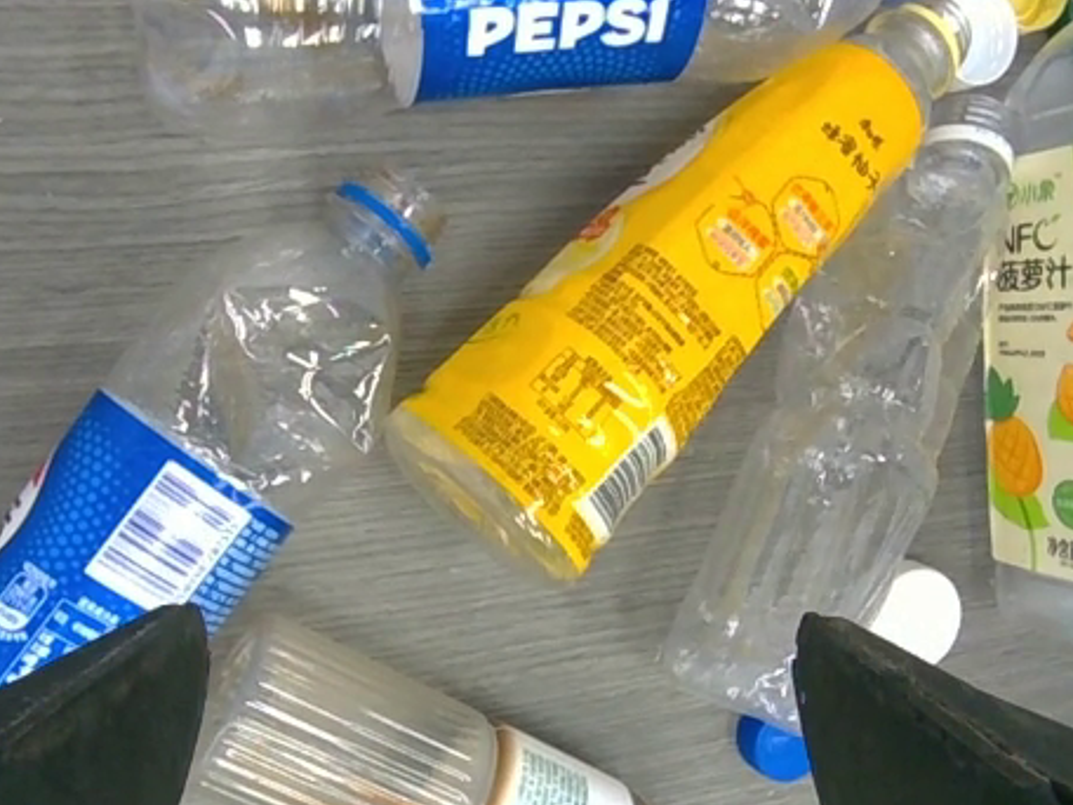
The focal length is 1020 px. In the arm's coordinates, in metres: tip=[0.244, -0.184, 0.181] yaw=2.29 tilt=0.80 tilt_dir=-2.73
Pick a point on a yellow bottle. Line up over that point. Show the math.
Yellow bottle: pixel (561, 406)
Where the gripper would land: (336, 507)
Error right in the picture: about 0.045 m
Error up in the picture: about 0.031 m
Picture right, in the arm's axes = (cos(yaw), sin(yaw)) = (cos(2.29), sin(2.29)) = (-0.659, 0.752)
Picture up, in the arm's axes = (-sin(yaw), cos(yaw)) = (-0.752, -0.659)
Move = error right * picture right + error up * picture up = 0.045 * (-0.659, 0.752) + 0.031 * (-0.752, -0.659) = (-0.053, 0.013) m
New position = tip + move = (0.244, -0.184) + (-0.053, 0.013) = (0.191, -0.171) m
Distance to move = sqrt((-0.053)^2 + 0.013^2) = 0.055 m
Lined up before the move (within 0.02 m)? 0.055 >= 0.02, so no
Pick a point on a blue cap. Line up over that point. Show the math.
Blue cap: pixel (768, 747)
Where the gripper would land: (336, 507)
Error right in the picture: about 0.145 m
Error up in the picture: about -0.087 m
Picture right, in the arm's axes = (cos(yaw), sin(yaw)) = (cos(2.29), sin(2.29)) = (-0.659, 0.752)
Picture up, in the arm's axes = (-sin(yaw), cos(yaw)) = (-0.752, -0.659)
Move = error right * picture right + error up * picture up = 0.145 * (-0.659, 0.752) + (-0.087) * (-0.752, -0.659) = (-0.030, 0.166) m
New position = tip + move = (0.244, -0.184) + (-0.030, 0.166) = (0.214, -0.018) m
Distance to move = sqrt((-0.030)^2 + 0.166^2) = 0.169 m
Lined up before the move (within 0.02 m)? 0.169 >= 0.02, so no
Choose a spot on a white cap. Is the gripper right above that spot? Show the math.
White cap: pixel (921, 610)
Where the gripper would land: (336, 507)
Error right in the picture: about 0.203 m
Error up in the picture: about -0.042 m
Picture right, in the arm's axes = (cos(yaw), sin(yaw)) = (cos(2.29), sin(2.29)) = (-0.659, 0.752)
Picture up, in the arm's axes = (-sin(yaw), cos(yaw)) = (-0.752, -0.659)
Move = error right * picture right + error up * picture up = 0.203 * (-0.659, 0.752) + (-0.042) * (-0.752, -0.659) = (-0.102, 0.180) m
New position = tip + move = (0.244, -0.184) + (-0.102, 0.180) = (0.142, -0.004) m
Distance to move = sqrt((-0.102)^2 + 0.180^2) = 0.207 m
Lined up (within 0.02 m)? 0.207 >= 0.02, so no
